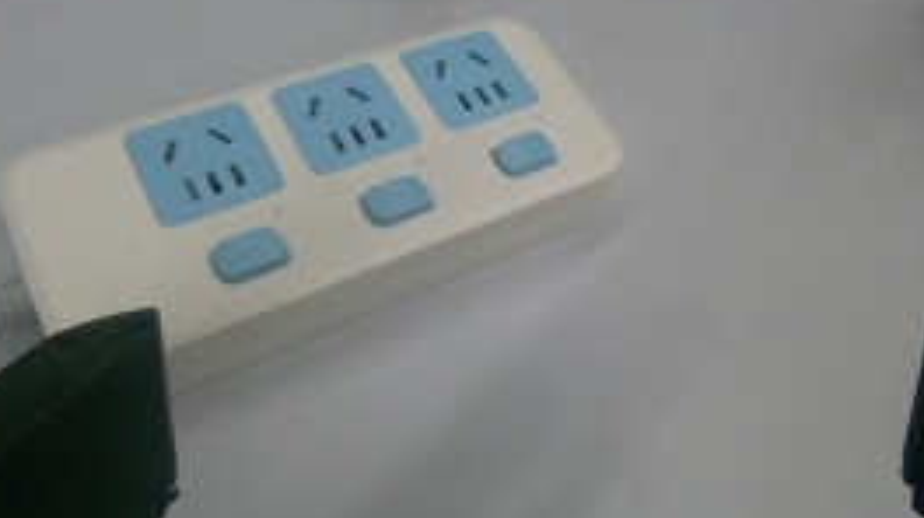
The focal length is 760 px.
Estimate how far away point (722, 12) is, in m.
0.320
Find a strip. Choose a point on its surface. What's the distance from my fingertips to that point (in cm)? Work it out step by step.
Where the fingertips would meet: pixel (534, 334), depth: about 11.4 cm
Strip: pixel (323, 180), depth: about 20.9 cm
Ahead = object depth - fingertip depth = 20.9 - 11.4 = 9.5 cm
Right of the fingertips: about -5.0 cm
Down from the fingertips: about -3.6 cm
Straight-line distance = sqrt(ahead^2 + right^2 + down^2) = sqrt(9.5^2 + (-5.0)^2 + (-3.6)^2) = 11.3 cm
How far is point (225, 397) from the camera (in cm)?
20.7
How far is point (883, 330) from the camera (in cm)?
25.2
